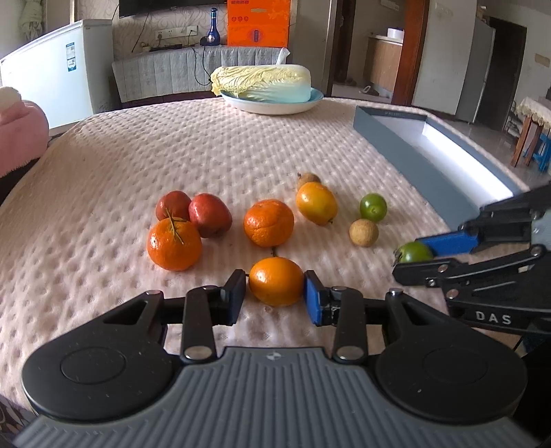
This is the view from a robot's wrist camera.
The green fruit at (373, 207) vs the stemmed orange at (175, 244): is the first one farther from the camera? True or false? True.
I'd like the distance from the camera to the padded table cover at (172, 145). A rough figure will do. Close to 334 mm.
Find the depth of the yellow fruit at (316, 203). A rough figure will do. Approximately 211 mm.
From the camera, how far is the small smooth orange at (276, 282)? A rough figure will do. The small smooth orange at (276, 282) sits about 136 mm away.
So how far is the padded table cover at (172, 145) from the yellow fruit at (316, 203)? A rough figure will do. My estimate is 234 mm.
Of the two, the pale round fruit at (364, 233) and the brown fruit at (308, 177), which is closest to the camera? The pale round fruit, it seems.
